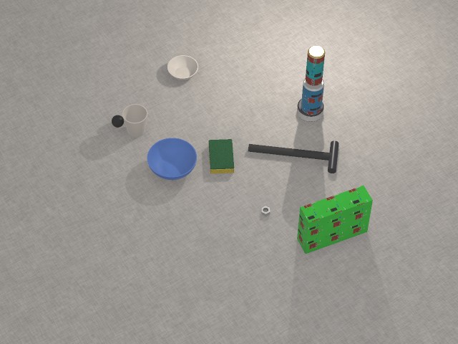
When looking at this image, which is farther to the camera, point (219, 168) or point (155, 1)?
point (155, 1)

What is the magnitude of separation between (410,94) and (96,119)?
40.30 inches

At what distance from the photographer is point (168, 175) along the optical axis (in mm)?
3892

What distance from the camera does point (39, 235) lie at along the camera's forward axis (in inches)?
148.04

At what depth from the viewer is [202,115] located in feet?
13.275

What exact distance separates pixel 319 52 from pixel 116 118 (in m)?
0.682

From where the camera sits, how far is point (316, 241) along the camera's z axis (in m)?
3.696

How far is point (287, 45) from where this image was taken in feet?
13.883

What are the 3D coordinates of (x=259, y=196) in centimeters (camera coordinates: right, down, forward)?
(9.3, 7.4, 385.5)

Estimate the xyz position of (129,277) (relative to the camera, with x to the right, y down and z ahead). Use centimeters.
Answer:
(-29.2, 30.9, 367.4)

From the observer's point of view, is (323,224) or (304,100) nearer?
(323,224)

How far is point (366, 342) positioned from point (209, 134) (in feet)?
2.865

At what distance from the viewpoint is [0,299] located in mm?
3626

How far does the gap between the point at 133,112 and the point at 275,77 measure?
0.499 meters

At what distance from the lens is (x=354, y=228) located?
372.9cm

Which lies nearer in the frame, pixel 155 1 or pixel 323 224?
pixel 323 224

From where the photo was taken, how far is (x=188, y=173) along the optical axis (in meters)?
3.848

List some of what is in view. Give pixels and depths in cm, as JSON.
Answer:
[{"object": "bowl", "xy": [172, 158], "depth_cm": 393.3}, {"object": "box", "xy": [334, 219], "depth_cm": 364.3}]
